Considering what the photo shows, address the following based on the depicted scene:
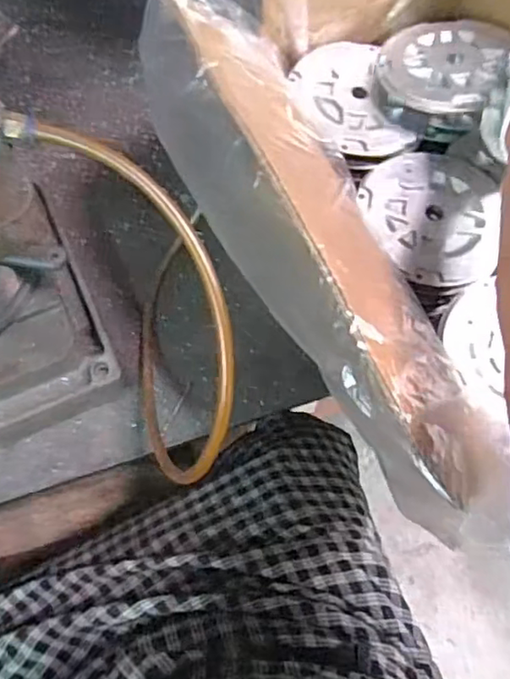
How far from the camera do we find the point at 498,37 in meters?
0.591

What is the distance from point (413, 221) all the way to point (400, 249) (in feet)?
0.116

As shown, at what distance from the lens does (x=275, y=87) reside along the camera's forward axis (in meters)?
0.515

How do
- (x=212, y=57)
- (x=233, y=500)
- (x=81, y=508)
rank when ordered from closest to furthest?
(x=212, y=57) < (x=233, y=500) < (x=81, y=508)

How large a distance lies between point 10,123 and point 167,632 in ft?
1.426

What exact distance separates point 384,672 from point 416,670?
0.032m

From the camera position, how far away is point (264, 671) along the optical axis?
44.8 centimetres

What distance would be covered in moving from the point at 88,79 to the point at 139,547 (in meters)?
0.606

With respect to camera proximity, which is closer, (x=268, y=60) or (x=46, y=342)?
(x=268, y=60)

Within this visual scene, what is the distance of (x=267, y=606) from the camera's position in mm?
532

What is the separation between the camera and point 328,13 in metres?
0.581

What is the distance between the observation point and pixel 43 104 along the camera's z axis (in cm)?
76.9

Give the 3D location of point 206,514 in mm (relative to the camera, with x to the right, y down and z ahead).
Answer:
(-53, 191, 655)

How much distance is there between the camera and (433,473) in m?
0.360

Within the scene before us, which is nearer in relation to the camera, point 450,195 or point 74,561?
point 450,195

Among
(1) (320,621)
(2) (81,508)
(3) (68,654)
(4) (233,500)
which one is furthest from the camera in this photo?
(2) (81,508)

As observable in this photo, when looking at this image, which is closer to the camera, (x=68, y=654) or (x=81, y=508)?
(x=68, y=654)

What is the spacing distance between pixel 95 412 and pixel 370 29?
0.495 metres

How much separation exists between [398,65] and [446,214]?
0.151 metres

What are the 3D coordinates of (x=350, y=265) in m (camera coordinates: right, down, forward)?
(0.066, -0.051, 0.420)

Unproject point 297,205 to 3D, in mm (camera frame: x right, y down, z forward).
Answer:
(28, -89, 410)

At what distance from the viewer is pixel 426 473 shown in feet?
1.182

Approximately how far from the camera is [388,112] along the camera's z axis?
1.946ft
